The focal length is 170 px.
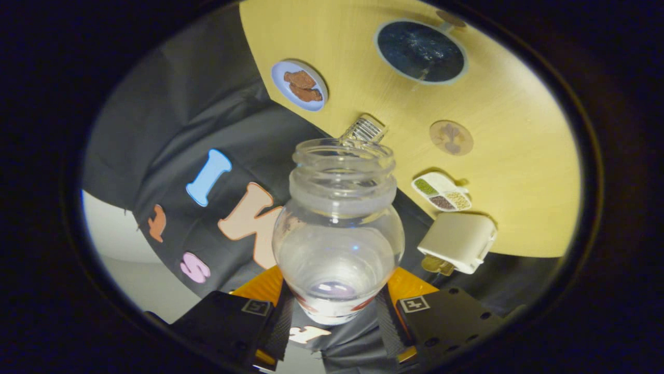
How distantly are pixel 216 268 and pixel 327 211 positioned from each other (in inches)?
35.58

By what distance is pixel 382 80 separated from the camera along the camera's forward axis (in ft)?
0.723

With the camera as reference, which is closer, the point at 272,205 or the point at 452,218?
the point at 452,218

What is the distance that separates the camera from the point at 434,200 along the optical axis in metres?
0.429

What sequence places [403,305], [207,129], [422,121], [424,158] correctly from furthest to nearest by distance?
[207,129] → [424,158] → [422,121] → [403,305]

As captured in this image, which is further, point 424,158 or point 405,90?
point 424,158

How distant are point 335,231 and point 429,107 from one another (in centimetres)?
27.1

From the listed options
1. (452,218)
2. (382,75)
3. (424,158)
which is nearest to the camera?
(382,75)

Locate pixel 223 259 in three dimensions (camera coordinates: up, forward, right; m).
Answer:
(-0.356, 0.613, -0.537)

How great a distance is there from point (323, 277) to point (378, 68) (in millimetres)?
314

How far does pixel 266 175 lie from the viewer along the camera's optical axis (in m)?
0.650

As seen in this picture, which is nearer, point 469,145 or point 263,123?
point 469,145

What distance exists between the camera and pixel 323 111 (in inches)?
17.29

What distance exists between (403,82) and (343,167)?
255 millimetres

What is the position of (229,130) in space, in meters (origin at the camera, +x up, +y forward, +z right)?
(0.332, 0.611, -0.493)

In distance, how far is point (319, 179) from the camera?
0.066m

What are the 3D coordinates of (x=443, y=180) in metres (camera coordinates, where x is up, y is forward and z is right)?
(0.034, 0.335, 0.243)

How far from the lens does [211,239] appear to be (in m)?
0.609

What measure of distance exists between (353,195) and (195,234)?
0.915 meters

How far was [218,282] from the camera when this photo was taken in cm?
60.3

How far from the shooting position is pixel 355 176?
0.209 ft

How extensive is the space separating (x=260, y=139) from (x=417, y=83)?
645 millimetres

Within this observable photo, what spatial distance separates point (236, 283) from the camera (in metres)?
0.616
